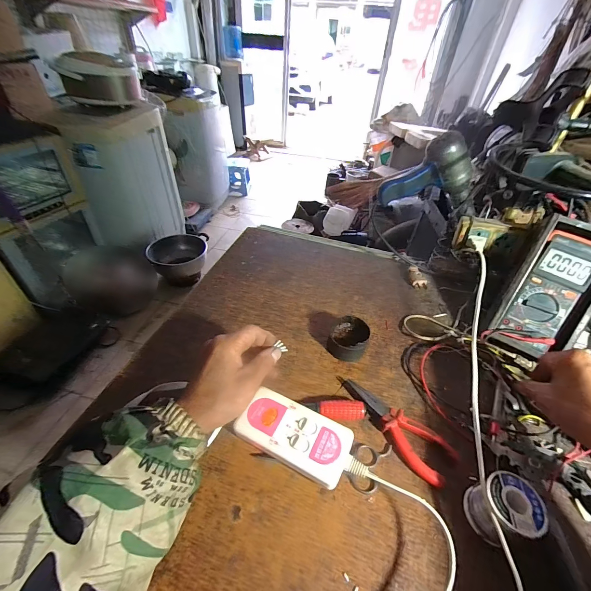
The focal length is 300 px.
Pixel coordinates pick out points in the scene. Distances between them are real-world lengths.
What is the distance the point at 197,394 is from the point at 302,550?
17.6cm

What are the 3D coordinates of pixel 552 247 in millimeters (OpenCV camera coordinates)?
(387, -73, 445)

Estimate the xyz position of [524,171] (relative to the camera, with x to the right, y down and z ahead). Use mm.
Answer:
(360, -196, 466)

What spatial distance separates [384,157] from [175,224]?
173.9 centimetres

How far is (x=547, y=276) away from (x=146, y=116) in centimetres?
166.6

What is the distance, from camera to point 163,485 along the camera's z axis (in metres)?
0.241

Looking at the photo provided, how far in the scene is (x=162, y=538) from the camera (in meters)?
0.244

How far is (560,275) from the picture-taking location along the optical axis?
17.38 inches

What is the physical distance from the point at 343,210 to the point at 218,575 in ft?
6.099

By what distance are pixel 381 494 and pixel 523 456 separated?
0.584 ft

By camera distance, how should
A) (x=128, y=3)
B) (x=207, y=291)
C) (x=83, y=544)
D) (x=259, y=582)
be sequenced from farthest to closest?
(x=128, y=3)
(x=207, y=291)
(x=259, y=582)
(x=83, y=544)

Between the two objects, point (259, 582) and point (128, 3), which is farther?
point (128, 3)

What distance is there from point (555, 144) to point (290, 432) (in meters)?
0.553

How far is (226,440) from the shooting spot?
340mm

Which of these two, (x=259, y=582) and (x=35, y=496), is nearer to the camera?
(x=35, y=496)

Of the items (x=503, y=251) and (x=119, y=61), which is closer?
(x=503, y=251)

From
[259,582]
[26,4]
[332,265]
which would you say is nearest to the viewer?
[259,582]

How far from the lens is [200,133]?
6.122 feet

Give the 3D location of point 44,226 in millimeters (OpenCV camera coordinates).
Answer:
(-941, -258, 1109)

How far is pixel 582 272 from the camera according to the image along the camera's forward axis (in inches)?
16.99

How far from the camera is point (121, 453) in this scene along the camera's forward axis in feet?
0.781

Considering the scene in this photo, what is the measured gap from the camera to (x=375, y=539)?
0.286 m

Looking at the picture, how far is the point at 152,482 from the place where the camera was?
0.236 meters
